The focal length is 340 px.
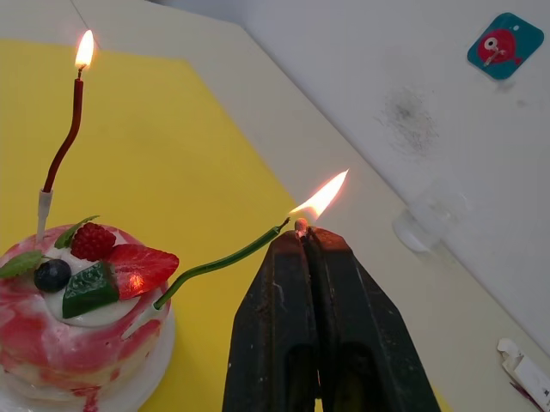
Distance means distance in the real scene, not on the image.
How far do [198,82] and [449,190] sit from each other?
43.4 cm

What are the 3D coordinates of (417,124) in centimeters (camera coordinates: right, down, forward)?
(24.3, -13.6, 57.1)

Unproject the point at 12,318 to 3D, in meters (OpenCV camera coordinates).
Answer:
(-0.113, 0.049, 0.140)

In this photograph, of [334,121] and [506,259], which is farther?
[334,121]

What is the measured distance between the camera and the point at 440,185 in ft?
1.827

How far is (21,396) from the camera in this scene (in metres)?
0.158

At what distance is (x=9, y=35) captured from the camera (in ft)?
1.245

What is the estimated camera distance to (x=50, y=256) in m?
0.154

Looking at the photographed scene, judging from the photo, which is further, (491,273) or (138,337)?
(491,273)

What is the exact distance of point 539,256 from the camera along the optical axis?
0.482 meters

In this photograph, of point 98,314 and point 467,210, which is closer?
point 98,314

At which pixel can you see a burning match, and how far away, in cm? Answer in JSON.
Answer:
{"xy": [301, 225], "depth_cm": 10.1}

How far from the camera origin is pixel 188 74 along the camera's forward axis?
0.496m

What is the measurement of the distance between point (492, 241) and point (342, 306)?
0.561 meters

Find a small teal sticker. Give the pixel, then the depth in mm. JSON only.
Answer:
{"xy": [506, 40], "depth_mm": 470}

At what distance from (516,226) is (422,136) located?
20.0 cm

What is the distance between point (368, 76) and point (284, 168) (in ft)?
0.938

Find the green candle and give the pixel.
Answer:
[225, 262]

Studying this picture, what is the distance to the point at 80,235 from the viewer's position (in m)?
0.158

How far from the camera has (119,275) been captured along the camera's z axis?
0.521 feet
